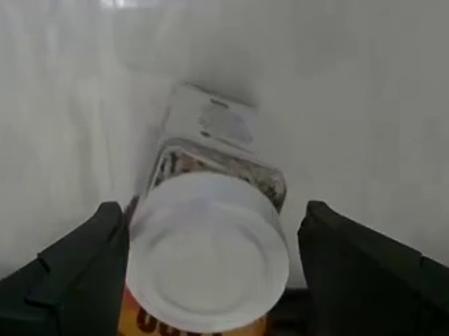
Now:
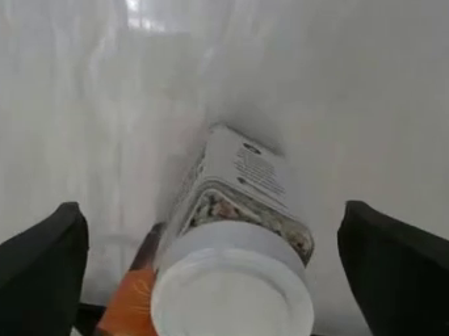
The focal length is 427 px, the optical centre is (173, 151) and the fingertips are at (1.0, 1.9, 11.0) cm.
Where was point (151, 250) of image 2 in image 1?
[130, 216]
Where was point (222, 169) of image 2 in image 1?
[184, 126]
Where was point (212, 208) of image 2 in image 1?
[174, 164]
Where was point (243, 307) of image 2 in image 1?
[217, 261]
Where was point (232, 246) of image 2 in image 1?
[200, 200]
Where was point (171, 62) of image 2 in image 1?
[141, 35]
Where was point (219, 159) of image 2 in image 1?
[182, 117]
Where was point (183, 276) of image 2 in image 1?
[153, 234]
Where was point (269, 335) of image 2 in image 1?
[247, 286]
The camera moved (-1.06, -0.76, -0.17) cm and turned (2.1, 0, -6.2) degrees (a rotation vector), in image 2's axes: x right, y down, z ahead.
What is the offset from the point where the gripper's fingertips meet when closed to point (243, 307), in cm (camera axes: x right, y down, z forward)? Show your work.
In image 1: (217, 261)
Lens distortion: small
Without the rotation = (217, 261) rotated by (-2.1, 0, 6.2) degrees = (204, 282)
Shift in x = 204 − 243 = -39 px
Pixels from centre = 204 − 173 = 31 px
Depth = (focal length × move right − pixels from centre × move ahead) / shift = (427 × (-1.06) − 31 × (-0.17)) / (-39) = (-452.62 − (-5.27)) / (-39) = -447.35 / (-39) = 11.5 cm
Right of the camera = (x − centre x) × depth / focal length = (243 − 173) × 11.5 / 427 = 1.9 cm
Down from the camera = (y − centre y) × depth / focal length = (307 − 151) × 11.5 / 427 = 4.2 cm
From the fingertips = (right, down, depth) − fingertips = (1.9, 4.2, 11.5) − (1.0, 1.9, 11.0) = (0.9, 2.3, 0.5) cm
Would the fingertips close on that exact spot? no
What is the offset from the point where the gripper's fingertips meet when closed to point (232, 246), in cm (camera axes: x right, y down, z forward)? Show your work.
In image 1: (200, 200)
Lens distortion: small
Without the rotation = (200, 200) rotated by (-2.1, 0, 6.2) degrees = (194, 219)
Shift in x = 194 − 232 = -38 px
Pixels from centre = 194 − 173 = 21 px
Depth = (focal length × move right − pixels from centre × move ahead) / shift = (427 × (-1.06) − 21 × (-0.17)) / (-38) = (-452.62 − (-3.57)) / (-38) = -449.05 / (-38) = 11.8 cm
Right of the camera = (x − centre x) × depth / focal length = (232 − 173) × 11.8 / 427 = 1.6 cm
Down from the camera = (y − centre y) × depth / focal length = (246 − 151) × 11.8 / 427 = 2.6 cm
From the fingertips = (right, down, depth) − fingertips = (1.6, 2.6, 11.8) − (1.0, 1.9, 11.0) = (0.6, 0.7, 0.8) cm
Would the fingertips close on that exact spot? maybe
